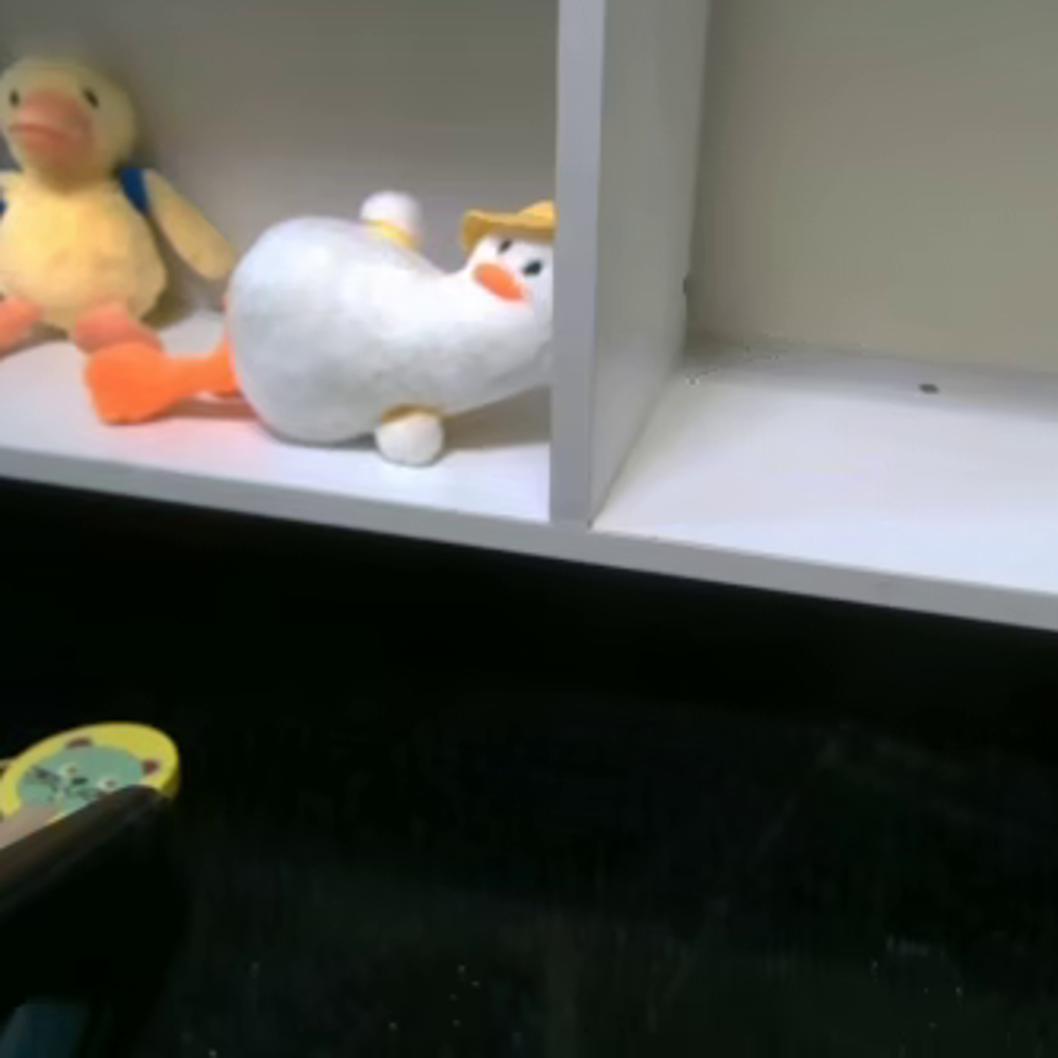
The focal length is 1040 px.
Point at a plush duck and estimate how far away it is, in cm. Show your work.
Pixel: (379, 344)
Opposite edges: (313, 440), (327, 221)
Apparent size = √((327 - 313)² + (440 - 221)²) = 219 px
Physical size ≈ 7.4 cm
Depth = focal length × physical size / apparent size = 1040 × 7.4 / 219 = 35.1 cm
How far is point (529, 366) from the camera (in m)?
0.347
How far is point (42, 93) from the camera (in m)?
0.409
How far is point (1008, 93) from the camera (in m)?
0.422
